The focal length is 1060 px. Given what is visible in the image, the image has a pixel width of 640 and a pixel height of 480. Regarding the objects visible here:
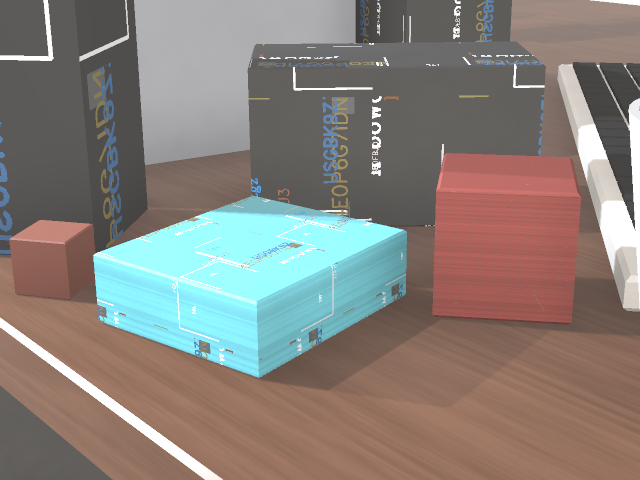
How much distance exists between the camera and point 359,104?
0.457m

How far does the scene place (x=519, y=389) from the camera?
12.93 inches

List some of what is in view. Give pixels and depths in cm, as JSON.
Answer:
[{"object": "cube", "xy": [53, 259], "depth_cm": 39.5}]

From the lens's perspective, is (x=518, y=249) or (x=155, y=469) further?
(x=518, y=249)

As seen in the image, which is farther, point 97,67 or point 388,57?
point 388,57

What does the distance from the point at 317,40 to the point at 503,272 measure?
279mm

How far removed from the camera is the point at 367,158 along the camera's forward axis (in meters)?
0.465

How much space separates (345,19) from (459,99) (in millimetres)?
178

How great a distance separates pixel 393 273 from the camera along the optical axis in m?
0.390

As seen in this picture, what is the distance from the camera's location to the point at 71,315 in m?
0.386

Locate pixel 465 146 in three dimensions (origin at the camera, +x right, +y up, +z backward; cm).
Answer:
(6.4, 4.1, -46.4)

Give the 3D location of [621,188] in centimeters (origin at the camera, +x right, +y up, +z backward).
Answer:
(13.5, 2.3, -47.4)

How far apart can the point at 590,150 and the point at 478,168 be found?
18.0 cm

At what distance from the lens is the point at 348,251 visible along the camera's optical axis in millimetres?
370

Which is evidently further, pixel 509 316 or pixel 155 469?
pixel 509 316

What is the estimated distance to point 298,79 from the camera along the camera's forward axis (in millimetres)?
453

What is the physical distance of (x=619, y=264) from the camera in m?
0.397

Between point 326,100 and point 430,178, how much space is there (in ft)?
0.191
